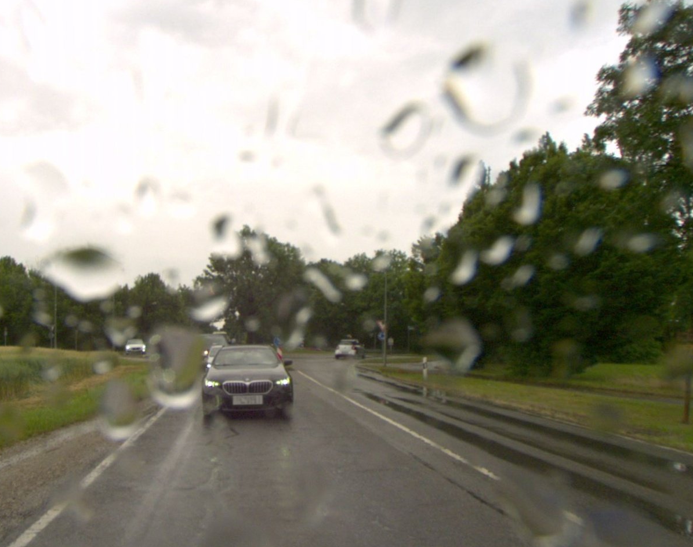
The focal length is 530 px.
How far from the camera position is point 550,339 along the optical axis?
24445mm

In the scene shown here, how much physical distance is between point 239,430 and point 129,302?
202 ft

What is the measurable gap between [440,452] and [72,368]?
57.9 feet

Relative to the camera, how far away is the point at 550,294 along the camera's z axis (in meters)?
23.6

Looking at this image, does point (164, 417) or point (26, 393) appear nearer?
point (164, 417)

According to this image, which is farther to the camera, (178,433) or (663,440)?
(663,440)

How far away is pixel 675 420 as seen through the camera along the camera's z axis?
42.3ft

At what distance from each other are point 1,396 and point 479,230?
828 inches

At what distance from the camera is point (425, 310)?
3234 cm

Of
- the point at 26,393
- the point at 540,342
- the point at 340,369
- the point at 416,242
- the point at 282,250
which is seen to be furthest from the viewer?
the point at 282,250

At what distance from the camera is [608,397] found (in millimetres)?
18471

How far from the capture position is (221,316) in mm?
49155

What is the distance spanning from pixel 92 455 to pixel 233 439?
229cm

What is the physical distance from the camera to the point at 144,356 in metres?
36.3

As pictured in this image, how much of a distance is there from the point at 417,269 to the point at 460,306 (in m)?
6.90

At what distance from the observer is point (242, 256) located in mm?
48419

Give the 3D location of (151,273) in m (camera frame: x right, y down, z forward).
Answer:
(-27.17, -0.25, 69.94)

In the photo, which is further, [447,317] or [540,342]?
[447,317]

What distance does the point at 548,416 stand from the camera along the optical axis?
12571mm

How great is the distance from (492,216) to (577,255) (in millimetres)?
4051

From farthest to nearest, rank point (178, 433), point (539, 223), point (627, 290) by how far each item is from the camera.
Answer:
point (539, 223) > point (627, 290) > point (178, 433)

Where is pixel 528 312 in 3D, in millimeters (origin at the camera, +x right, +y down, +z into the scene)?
(7377, 1815, 24880)

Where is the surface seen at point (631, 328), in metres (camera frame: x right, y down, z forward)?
(11.64, 2.57, 25.75)
